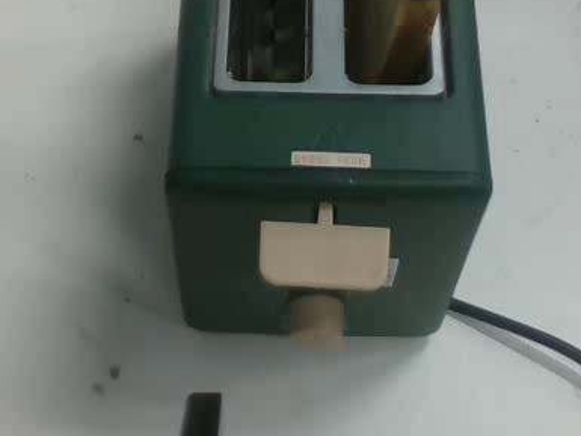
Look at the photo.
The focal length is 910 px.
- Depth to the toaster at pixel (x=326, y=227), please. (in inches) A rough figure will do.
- roughly 14 in
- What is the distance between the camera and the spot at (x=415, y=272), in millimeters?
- roughly 408 mm
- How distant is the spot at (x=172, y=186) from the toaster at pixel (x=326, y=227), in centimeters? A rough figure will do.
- roughly 6 cm
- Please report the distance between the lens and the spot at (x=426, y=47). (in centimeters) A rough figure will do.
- roughly 38 cm
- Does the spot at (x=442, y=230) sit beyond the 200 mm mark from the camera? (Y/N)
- Y
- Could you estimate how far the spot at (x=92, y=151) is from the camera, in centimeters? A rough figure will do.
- roughly 55 cm
